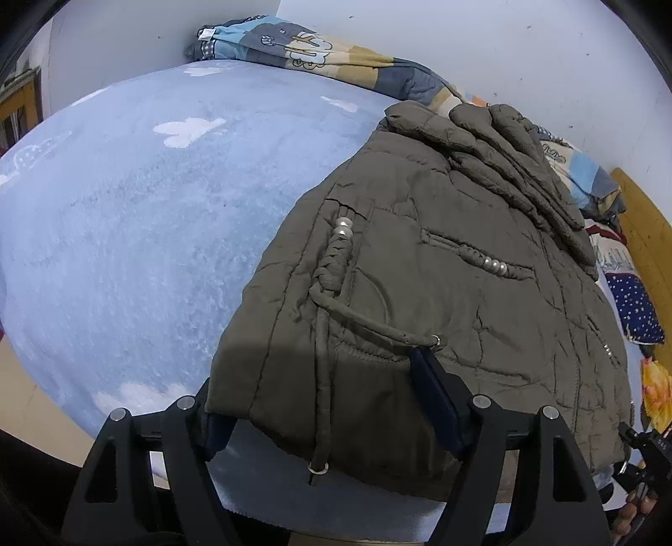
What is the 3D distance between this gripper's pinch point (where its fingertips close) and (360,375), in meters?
0.034

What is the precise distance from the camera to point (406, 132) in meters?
0.280

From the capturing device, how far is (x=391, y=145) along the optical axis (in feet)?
0.786

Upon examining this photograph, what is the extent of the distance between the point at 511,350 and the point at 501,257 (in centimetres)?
8.5

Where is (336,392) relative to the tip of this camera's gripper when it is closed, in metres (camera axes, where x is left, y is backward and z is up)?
(-0.001, 0.038, -0.007)

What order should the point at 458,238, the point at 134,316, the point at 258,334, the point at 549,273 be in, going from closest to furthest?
the point at 258,334 → the point at 134,316 → the point at 458,238 → the point at 549,273

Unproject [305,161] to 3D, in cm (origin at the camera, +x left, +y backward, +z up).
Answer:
(2.8, -23.2, 11.6)

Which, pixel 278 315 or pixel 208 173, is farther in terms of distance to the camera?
pixel 208 173

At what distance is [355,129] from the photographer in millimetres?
327

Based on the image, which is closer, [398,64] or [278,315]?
[278,315]

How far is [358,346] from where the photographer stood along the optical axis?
105mm

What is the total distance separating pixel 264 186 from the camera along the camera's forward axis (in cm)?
19.3

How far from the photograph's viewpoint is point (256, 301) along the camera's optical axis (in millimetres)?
102

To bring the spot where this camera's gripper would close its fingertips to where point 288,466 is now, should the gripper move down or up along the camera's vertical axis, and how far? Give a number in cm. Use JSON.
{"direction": "down", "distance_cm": 5.2}

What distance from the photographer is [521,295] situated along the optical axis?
0.167 meters

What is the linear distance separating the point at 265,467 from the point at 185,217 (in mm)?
162

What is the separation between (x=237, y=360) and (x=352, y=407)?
0.151 ft

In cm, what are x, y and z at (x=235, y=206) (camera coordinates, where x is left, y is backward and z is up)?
(7.1, -17.2, 5.4)

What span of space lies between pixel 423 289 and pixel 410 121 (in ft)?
0.842

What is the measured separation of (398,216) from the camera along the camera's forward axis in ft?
0.538

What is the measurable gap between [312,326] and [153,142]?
27.7 cm

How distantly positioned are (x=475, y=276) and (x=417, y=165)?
0.417 feet

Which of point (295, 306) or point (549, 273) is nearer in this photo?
point (295, 306)

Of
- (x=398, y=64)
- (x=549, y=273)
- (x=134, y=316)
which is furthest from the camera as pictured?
(x=398, y=64)

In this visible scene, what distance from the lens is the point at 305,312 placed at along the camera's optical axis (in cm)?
10.5

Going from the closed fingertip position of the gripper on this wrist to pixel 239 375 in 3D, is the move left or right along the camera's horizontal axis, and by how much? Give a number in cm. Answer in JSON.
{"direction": "left", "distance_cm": 3.2}

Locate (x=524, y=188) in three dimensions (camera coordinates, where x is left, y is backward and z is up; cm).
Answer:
(-25.3, -25.9, 12.4)
